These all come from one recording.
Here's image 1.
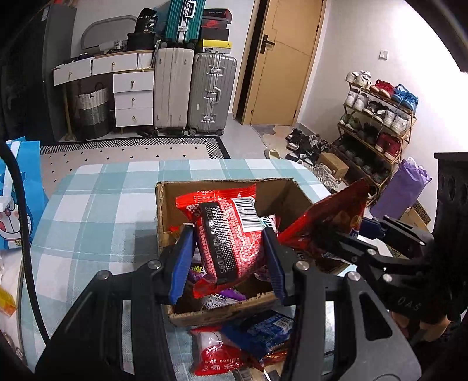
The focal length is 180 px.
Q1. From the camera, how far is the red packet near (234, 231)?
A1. 0.11m

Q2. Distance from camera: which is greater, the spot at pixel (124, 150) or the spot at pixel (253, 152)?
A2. The spot at pixel (253, 152)

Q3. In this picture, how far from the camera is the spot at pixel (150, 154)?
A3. 1.52m

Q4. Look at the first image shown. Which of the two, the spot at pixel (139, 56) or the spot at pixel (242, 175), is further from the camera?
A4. The spot at pixel (139, 56)

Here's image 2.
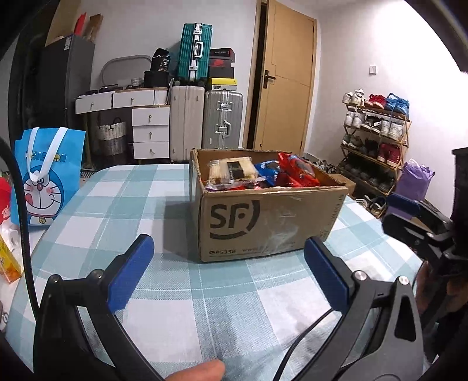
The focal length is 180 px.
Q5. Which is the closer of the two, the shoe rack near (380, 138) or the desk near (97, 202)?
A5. The desk

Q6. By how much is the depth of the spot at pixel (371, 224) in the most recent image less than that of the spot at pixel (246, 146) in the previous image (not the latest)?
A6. 1.57m

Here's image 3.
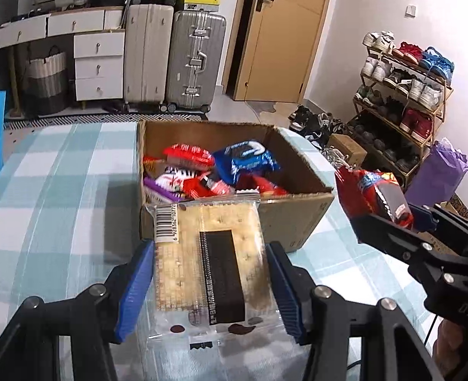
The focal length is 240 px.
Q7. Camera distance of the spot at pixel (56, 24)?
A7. 1.05m

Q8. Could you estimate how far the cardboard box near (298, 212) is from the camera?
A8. 0.29m

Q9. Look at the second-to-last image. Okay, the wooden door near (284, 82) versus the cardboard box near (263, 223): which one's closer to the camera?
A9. The cardboard box

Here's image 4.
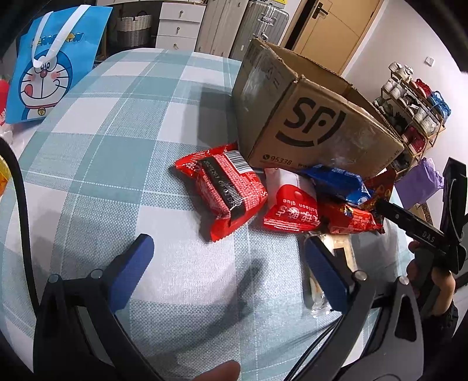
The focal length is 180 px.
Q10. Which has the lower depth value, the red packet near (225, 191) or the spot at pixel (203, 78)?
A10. The red packet near (225, 191)

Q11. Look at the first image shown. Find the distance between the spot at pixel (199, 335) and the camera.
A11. 0.18m

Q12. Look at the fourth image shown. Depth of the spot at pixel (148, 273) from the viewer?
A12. 0.13m

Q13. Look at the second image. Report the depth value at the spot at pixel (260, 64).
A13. 2.10m

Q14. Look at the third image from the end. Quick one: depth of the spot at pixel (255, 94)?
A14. 2.32m

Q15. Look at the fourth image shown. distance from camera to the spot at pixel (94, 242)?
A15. 0.12m

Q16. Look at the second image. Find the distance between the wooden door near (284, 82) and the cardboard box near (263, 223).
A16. 2.70m

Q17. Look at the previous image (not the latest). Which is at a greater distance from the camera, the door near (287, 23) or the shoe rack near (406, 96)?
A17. The door

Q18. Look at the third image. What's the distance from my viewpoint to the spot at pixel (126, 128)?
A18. 0.55m

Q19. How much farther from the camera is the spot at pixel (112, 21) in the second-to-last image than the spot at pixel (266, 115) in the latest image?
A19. 1.12m

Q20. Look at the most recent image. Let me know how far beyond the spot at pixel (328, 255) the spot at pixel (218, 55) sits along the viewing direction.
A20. 1.43m

